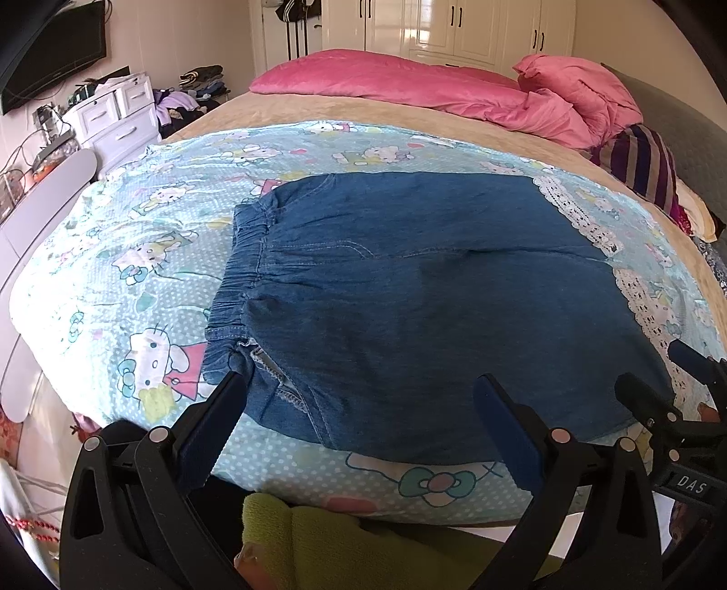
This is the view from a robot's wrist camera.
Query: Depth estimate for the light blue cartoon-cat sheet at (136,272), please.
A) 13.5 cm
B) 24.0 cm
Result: B
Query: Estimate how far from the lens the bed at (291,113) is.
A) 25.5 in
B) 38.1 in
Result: A
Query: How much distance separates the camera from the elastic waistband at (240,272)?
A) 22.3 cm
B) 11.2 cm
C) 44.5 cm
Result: A
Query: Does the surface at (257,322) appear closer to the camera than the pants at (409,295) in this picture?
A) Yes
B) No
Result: A
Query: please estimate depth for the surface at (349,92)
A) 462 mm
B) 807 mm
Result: B
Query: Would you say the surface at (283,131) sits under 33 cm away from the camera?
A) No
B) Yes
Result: A
